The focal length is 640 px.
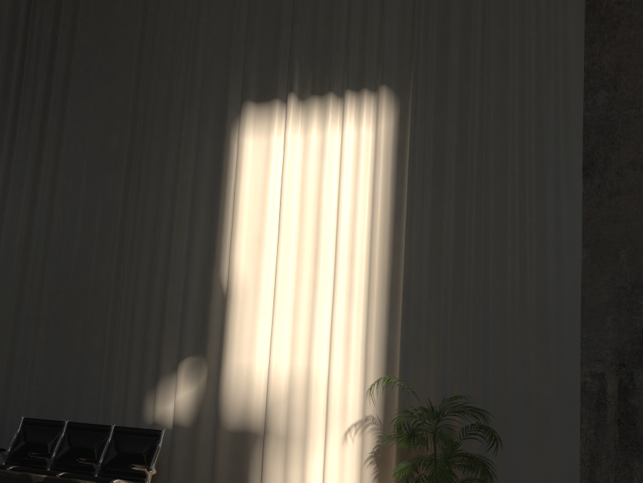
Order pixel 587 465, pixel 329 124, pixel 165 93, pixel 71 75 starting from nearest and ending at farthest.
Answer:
pixel 587 465 < pixel 329 124 < pixel 165 93 < pixel 71 75

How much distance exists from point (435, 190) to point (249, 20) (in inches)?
120

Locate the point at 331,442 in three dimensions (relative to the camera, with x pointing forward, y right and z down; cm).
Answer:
(611, 10, 197)

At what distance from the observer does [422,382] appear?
597 cm

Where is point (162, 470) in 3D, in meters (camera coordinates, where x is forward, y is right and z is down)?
(6.83, -1.75, 2.51)

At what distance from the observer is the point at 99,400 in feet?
23.7

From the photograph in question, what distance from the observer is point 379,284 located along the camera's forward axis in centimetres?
633

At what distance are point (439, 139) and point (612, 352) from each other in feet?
8.51

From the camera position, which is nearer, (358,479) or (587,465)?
(587,465)

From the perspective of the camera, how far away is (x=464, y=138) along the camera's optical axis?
638 cm

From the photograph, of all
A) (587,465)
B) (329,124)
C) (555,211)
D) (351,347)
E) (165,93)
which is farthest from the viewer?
(165,93)

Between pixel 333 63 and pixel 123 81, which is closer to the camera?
pixel 333 63

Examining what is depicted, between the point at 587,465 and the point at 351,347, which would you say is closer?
the point at 587,465

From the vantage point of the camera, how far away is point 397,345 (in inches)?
241

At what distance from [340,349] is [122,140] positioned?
3.87 m

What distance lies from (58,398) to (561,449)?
5644 mm

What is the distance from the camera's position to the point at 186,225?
7461mm

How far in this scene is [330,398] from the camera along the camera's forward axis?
6.20 metres

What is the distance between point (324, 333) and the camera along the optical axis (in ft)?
21.3

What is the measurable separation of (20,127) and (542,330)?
7020 millimetres

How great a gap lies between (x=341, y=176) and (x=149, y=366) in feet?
9.85

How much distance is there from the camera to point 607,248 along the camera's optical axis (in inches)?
228

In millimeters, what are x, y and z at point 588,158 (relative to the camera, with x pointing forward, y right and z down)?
(6056, 2486, -762)
